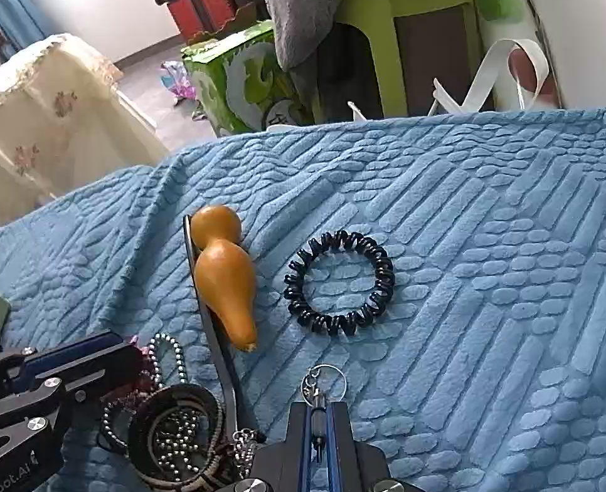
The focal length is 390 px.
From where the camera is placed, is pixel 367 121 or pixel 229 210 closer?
pixel 229 210

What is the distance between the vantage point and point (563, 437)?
4.42 inches

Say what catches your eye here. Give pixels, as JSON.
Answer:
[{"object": "small metal keyring charm", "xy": [324, 382]}]

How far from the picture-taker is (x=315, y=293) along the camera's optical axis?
18.3cm

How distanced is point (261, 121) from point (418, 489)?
0.772 meters

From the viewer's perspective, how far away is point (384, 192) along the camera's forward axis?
21.4 centimetres

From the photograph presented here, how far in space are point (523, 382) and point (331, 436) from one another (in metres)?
0.092

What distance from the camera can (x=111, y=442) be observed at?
0.155 metres

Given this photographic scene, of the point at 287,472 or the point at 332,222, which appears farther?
the point at 332,222

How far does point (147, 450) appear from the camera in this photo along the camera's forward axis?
0.452 feet

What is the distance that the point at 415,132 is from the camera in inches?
9.57

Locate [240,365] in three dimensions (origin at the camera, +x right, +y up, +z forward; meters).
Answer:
(-0.029, -0.054, 0.167)

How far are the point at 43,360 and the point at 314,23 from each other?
52.0 cm

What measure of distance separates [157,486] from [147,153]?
33.25 inches

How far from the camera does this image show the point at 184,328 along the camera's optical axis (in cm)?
18.8

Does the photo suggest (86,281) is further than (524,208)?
Yes

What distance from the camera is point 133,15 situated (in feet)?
6.188

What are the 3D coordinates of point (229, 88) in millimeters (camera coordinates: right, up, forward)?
(-137, 303, 679)
